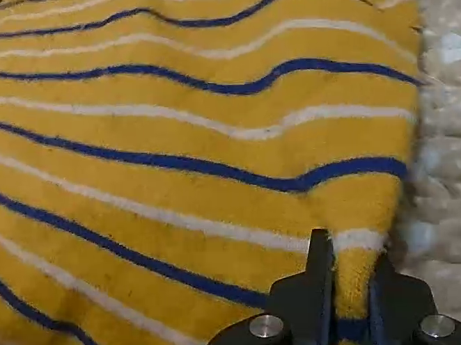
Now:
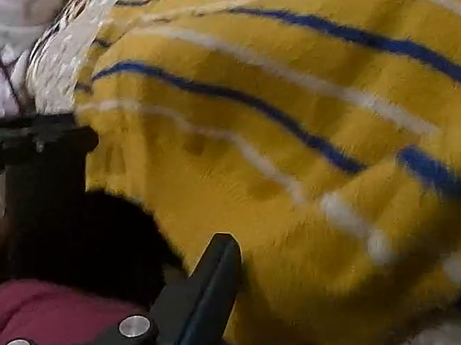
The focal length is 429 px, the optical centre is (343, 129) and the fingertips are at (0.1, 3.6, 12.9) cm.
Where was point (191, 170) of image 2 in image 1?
out of view
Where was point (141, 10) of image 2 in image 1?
out of view
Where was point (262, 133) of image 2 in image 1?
out of view
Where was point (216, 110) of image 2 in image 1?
out of view
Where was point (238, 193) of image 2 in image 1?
out of view
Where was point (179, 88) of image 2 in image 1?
out of view
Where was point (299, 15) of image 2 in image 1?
[11, 291]
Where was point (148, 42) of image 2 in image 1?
out of view
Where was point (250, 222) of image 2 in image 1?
out of view
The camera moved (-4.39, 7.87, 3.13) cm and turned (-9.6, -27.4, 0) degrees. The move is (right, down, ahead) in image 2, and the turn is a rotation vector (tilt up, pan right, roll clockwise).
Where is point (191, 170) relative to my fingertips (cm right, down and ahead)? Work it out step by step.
In image 1: out of view, so can't triangulate
Depth by eye ≈ 17.8 cm
Right of the camera ≈ -6.6 cm
Down from the camera ≈ 1.7 cm
From the fingertips = (right, down, depth) - fingertips = (-6.6, 1.7, 17.8) - (0.1, 3.6, 12.9) = (-6.7, -1.9, 4.9) cm
Would closing now pinch that exact spot? no
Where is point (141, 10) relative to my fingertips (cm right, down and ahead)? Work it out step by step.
In image 1: out of view, so can't triangulate
Depth by eye ≈ 29.1 cm
Right of the camera ≈ -15.3 cm
Down from the camera ≈ -9.1 cm
From the fingertips = (right, down, depth) - fingertips = (-15.3, -9.1, 29.1) - (0.1, 3.6, 12.9) = (-15.4, -12.7, 16.2) cm
Would closing now pinch that exact spot? no
